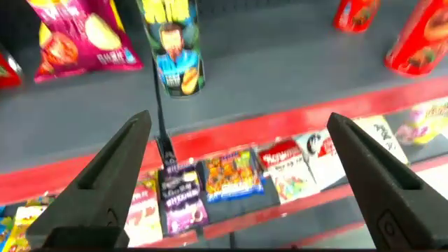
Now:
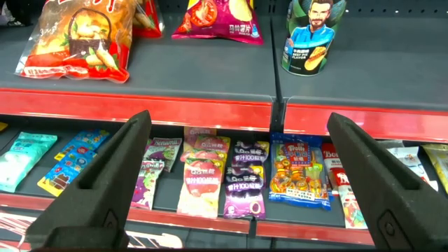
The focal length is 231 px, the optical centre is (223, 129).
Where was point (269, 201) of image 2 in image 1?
[209, 204]
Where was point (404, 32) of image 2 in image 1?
[276, 22]
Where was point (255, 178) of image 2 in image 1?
[190, 185]
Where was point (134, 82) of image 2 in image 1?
out of view
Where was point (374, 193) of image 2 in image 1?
on the gripper
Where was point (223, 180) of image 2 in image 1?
[160, 198]
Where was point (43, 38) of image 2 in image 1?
out of view
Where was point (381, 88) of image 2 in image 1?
[258, 94]
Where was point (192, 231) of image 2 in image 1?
out of view
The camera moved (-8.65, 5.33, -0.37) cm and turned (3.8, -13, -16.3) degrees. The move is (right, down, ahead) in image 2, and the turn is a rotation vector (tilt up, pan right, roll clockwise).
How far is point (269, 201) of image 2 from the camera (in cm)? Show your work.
In image 1: (209, 204)
Lens distortion: small
Without the rotation = (209, 204) rotated by (-3.8, 13, 16.3) degrees = (238, 222)
Shift in x = 238 − 269 = -31 px
Pixels from centre = 238 − 223 = 15 px
Depth = (focal length × move right − pixels from centre × move ahead) / shift = (231 × (-8.65) − 15 × (-0.37)) / (-31) = (-1998.15 − (-5.55)) / (-31) = -1992.6 / (-31) = 64.3 cm
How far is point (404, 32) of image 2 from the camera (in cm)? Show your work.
In image 1: (276, 22)
Lens distortion: small
Without the rotation = (276, 22) rotated by (-3.8, 13, 16.3) degrees = (361, 59)
Shift in x = 361 − 404 = -43 px
Pixels from centre = 361 − 223 = 138 px
Depth = (focal length × move right − pixels from centre × move ahead) / shift = (231 × (-8.65) − 138 × (-0.37)) / (-43) = (-1998.15 − (-51.06)) / (-43) = -1947.09 / (-43) = 45.3 cm
